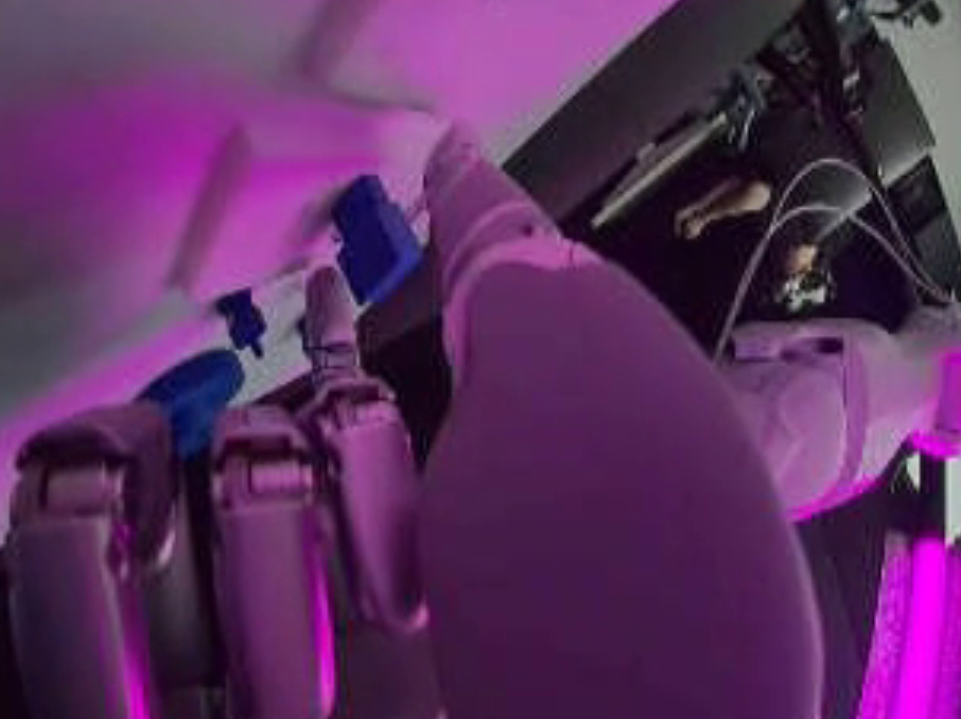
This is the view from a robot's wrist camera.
- the blue block located at [377, 252] width, estimated (mm): 21
- the blue block located at [377, 252] long side (mm): 29
